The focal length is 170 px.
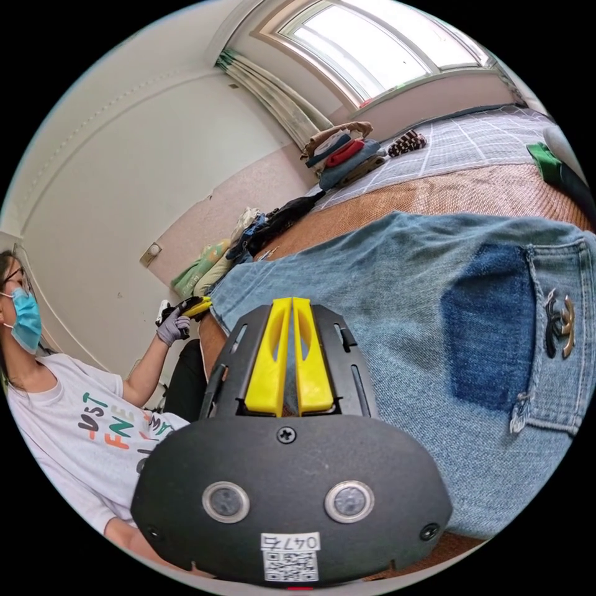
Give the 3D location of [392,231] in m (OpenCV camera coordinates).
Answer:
(0.175, -0.142, 0.293)

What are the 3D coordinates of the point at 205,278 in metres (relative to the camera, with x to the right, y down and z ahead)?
(-0.879, -0.250, 1.469)

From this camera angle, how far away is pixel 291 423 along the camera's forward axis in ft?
0.162

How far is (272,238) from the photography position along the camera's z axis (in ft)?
4.134

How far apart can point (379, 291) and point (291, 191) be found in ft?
8.967

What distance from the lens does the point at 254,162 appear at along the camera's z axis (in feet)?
6.583

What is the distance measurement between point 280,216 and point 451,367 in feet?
4.018

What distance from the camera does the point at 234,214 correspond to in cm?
199.1

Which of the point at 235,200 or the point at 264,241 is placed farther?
the point at 235,200

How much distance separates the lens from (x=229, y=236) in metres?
1.993

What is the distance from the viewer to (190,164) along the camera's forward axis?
5.131 ft

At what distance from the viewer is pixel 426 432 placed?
0.107 metres

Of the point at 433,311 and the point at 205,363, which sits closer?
the point at 433,311

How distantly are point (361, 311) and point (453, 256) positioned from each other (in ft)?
0.524

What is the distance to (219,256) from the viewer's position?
1.545 metres

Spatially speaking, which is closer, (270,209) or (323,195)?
(323,195)

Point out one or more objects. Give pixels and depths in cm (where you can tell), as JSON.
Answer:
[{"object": "person", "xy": [74, 403]}, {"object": "jeans", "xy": [403, 298], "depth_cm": 21.5}]

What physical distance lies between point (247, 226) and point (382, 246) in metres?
1.223
